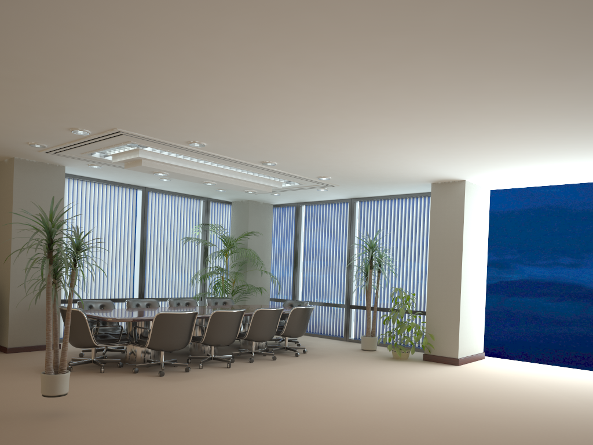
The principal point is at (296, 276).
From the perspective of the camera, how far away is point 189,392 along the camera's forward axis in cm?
588

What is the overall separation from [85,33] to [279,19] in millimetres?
1402

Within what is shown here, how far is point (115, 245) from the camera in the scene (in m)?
10.1

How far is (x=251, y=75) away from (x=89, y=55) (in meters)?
1.26

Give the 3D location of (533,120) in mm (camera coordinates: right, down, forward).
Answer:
(2367, -1566, 5109)

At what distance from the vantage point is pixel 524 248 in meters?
32.2

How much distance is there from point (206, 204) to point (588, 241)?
27579 mm

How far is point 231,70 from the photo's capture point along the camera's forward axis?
4129 millimetres

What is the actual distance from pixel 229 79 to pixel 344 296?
23.9 feet

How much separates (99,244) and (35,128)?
3.88m

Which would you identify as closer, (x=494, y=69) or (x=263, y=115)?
(x=494, y=69)

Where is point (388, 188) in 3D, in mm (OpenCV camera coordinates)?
(1698, -1631, 9445)

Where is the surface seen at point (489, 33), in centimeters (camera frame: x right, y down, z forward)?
(126, -159, 334)

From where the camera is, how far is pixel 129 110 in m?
5.31

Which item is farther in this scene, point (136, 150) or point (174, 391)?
point (136, 150)

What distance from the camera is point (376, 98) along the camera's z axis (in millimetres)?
4647

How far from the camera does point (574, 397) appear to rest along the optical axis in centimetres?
641

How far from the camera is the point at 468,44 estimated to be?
11.5ft

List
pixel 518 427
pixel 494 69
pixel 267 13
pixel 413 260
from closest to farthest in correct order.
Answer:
pixel 267 13, pixel 494 69, pixel 518 427, pixel 413 260

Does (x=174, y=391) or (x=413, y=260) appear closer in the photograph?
(x=174, y=391)

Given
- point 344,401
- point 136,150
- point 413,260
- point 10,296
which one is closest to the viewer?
point 344,401

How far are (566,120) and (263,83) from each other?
3055 millimetres

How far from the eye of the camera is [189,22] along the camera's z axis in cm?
335
